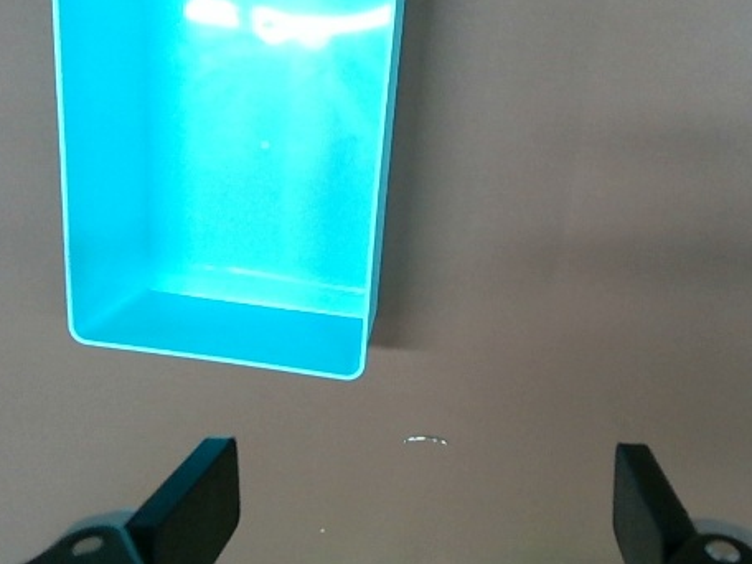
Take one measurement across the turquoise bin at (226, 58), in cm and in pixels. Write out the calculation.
True span ~ 24.2 cm
Opposite edges: (59, 132), (388, 162)
Span in the image = sqrt((388 - 59)**2 + (162 - 132)**2) = 330 px
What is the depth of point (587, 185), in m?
0.561
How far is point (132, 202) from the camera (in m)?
0.560
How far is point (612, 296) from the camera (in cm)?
58.8
